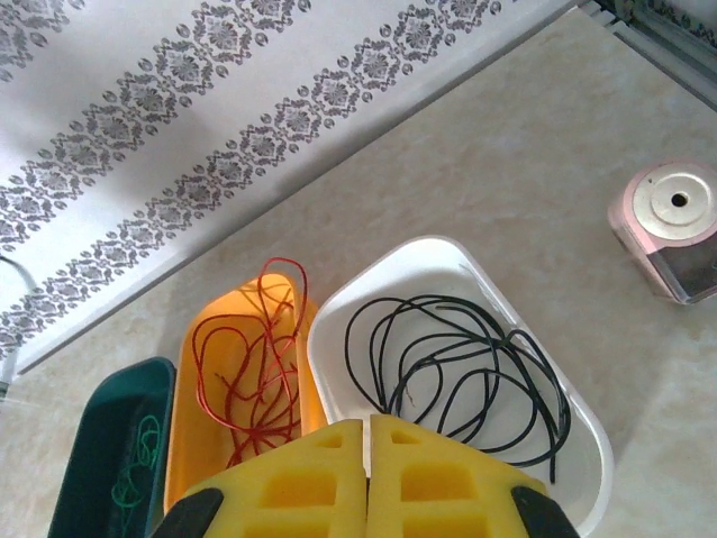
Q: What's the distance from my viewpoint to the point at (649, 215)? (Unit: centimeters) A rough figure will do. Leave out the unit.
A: 27
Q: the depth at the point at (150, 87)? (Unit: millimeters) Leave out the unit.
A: 505
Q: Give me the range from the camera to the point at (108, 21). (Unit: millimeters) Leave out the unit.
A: 449
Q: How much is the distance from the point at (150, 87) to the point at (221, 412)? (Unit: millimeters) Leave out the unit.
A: 378
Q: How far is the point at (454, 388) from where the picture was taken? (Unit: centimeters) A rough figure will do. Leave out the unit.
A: 37
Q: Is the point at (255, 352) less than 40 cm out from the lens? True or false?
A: false
